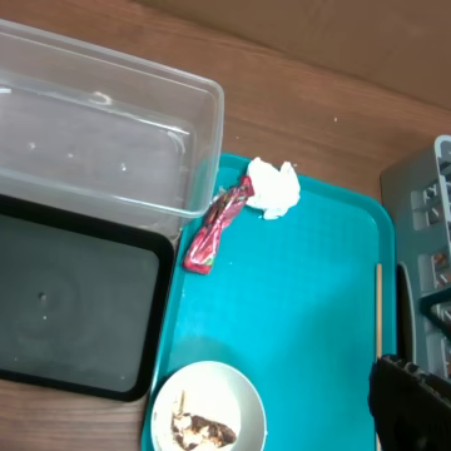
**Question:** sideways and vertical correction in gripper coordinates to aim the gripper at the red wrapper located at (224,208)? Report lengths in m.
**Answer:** 0.059 m right and 0.133 m down.

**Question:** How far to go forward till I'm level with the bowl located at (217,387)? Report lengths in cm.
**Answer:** 25.2 cm.

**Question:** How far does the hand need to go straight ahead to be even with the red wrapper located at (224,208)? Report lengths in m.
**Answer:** 0.399 m.

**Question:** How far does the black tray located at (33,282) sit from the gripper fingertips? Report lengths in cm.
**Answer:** 39.8 cm.

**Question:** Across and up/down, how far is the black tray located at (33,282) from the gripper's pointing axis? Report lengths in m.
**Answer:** 0.163 m left and 0.186 m down.

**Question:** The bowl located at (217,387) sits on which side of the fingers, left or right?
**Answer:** Right.

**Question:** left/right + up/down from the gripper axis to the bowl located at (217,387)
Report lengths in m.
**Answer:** 0.044 m right and 0.283 m down.

